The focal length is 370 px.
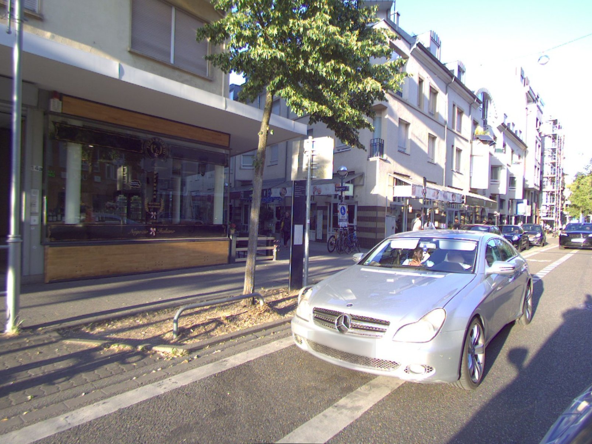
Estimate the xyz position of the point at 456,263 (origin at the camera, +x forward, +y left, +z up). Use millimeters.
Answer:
(4899, -2125, -525)

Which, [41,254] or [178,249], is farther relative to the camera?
[178,249]

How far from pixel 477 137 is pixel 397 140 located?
13608mm

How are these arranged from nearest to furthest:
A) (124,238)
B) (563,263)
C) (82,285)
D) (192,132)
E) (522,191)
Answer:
(82,285), (124,238), (192,132), (563,263), (522,191)

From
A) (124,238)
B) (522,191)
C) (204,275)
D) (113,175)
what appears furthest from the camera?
(522,191)

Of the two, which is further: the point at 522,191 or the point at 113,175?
the point at 522,191

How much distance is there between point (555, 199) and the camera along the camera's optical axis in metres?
64.8

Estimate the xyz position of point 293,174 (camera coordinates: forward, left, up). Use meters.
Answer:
(7.27, 0.05, 0.91)

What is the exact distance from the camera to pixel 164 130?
29.4 ft

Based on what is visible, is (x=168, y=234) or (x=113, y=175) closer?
(x=168, y=234)

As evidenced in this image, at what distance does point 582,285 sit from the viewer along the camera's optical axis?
8742mm

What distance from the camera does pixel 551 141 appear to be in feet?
180

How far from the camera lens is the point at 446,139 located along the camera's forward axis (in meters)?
23.7

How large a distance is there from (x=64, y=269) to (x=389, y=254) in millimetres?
6345

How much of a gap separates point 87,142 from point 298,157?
4394mm

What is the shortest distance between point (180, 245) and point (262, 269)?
2219 mm

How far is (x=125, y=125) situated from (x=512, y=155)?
134 feet

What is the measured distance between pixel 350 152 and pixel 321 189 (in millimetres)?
2421

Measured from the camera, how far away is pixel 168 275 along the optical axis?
27.6ft

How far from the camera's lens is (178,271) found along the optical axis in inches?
351

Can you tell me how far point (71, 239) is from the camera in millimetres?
7405

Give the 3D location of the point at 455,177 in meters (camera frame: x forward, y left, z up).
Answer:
(25.34, -10.92, 2.96)

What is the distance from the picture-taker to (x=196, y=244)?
970 cm
